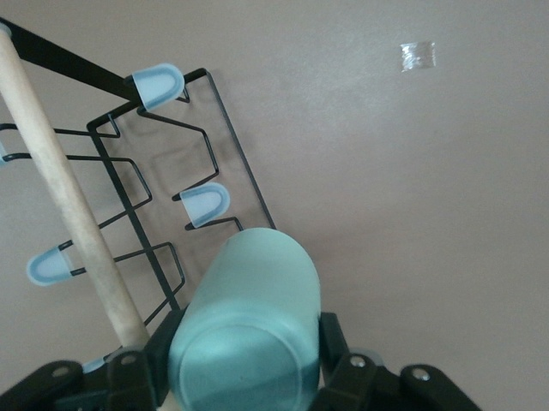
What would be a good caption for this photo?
A gripper holds a pale turquoise cup beside a black wire rack with light blue tips.

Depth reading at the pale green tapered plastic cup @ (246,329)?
Roughly 11.4 centimetres from the viewpoint.

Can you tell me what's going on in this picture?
A dark gripper at the bottom of the view is holding a pale turquoise cup. To the left, a black wire rack with light blue tips on its prongs stands on a plain greyish-beige surface, with a pale wooden rod crossing in front of it. A small shiny, clear patch that looks like tape sits on the surface at the upper right.

